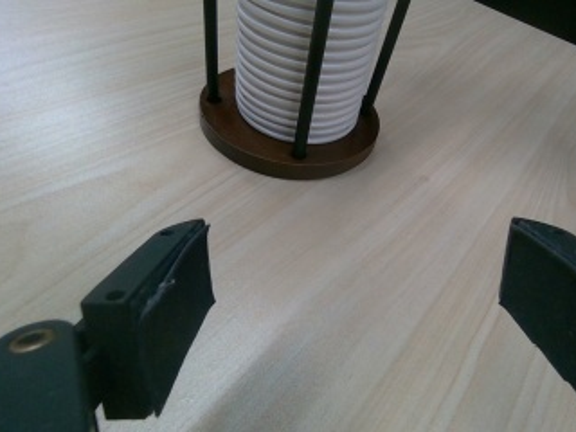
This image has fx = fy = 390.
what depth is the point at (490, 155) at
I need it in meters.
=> Its depth is about 0.254 meters.
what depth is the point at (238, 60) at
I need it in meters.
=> Its depth is about 0.202 meters.
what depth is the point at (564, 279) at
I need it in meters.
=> Its depth is about 0.066 meters.
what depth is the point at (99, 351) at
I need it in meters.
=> Its depth is about 0.067 meters.
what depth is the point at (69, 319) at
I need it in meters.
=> Its depth is about 0.143 meters.
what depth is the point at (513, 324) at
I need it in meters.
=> Its depth is about 0.166 meters.
